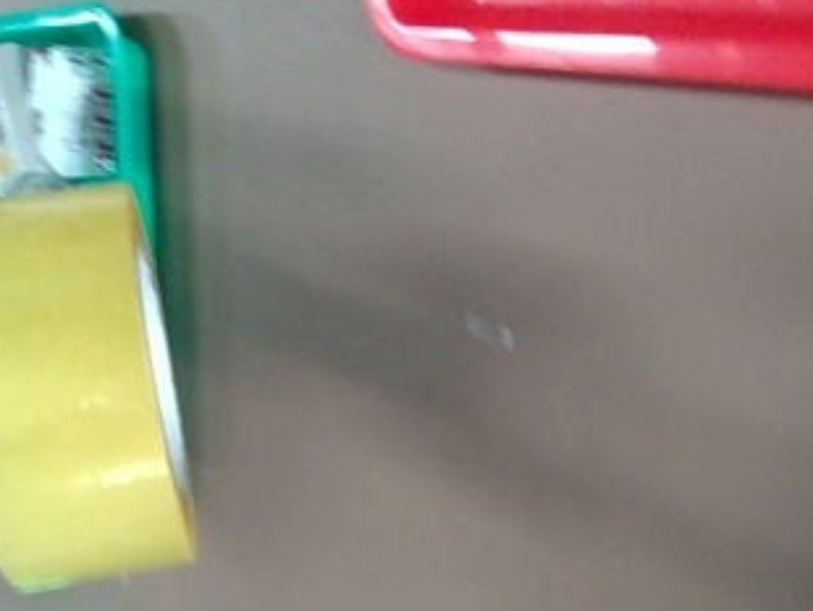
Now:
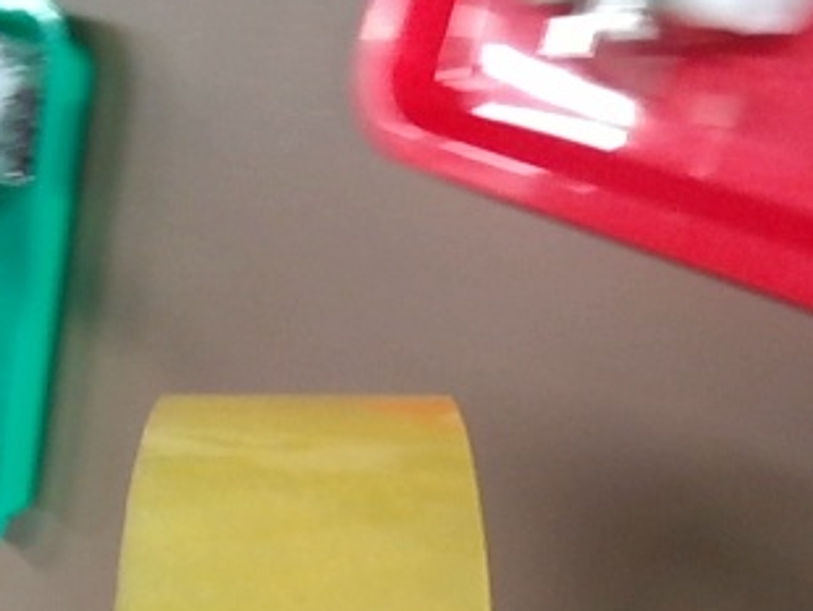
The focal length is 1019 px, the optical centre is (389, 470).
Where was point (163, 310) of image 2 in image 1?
[246, 250]
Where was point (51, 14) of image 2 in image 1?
[107, 18]
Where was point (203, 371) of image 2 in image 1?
[287, 292]
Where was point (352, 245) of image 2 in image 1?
[390, 148]
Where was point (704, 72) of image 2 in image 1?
out of view
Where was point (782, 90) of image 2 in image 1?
out of view
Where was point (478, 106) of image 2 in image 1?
out of view
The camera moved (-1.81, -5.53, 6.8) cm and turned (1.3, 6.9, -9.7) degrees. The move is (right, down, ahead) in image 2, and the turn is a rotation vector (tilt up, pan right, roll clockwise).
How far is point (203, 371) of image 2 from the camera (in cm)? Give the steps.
In image 1: (287, 292)
Lens distortion: small
Corrected for the turn = (287, 292) rotated by (-1.3, -6.9, 9.7) degrees = (192, 287)
Disparity in y = 287 − 371 = -84 px
Pixels from centre = 287 − 470 = -183 px
Depth = (focal length × move down − pixels from centre × move ahead) / disparity = (1019 × (-5.53) − (-183) × 6.8) / (-84) = (-5635.07 − (-1244.4)) / (-84) = -4390.67 / (-84) = 52.3 cm
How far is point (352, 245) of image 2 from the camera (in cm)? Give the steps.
In image 1: (390, 148)
Lens distortion: small
Corrected for the turn = (390, 148) rotated by (-1.3, -6.9, 9.7) degrees = (320, 166)
Disparity in y = 166 − 245 = -79 px
Pixels from centre = 166 − 470 = -304 px
Depth = (focal length × move down − pixels from centre × move ahead) / disparity = (1019 × (-5.53) − (-304) × 6.8) / (-79) = (-5635.07 − (-2067.2)) / (-79) = -3567.87 / (-79) = 45.2 cm
